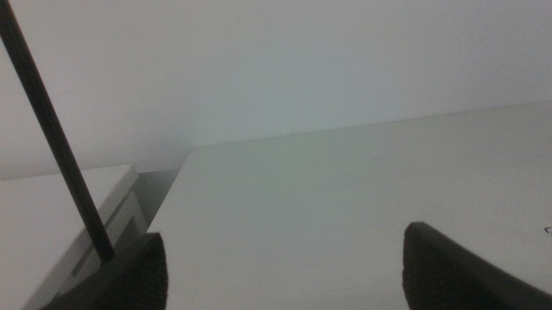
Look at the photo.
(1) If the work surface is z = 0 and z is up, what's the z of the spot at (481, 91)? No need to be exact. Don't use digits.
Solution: three centimetres
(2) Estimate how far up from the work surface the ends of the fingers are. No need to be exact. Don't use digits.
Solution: seventeen centimetres
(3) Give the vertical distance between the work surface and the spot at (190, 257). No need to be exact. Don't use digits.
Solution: zero centimetres
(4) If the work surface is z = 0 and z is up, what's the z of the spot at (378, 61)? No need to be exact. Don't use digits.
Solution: ten centimetres
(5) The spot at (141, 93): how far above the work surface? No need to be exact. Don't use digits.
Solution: eleven centimetres
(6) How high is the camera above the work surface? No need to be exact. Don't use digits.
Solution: twenty-five centimetres
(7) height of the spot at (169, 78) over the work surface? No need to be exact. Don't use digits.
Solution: thirteen centimetres
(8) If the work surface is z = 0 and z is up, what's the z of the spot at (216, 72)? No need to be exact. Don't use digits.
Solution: thirteen centimetres
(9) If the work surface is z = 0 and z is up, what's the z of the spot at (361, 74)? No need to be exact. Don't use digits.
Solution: nine centimetres
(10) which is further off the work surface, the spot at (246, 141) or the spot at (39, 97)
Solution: the spot at (39, 97)
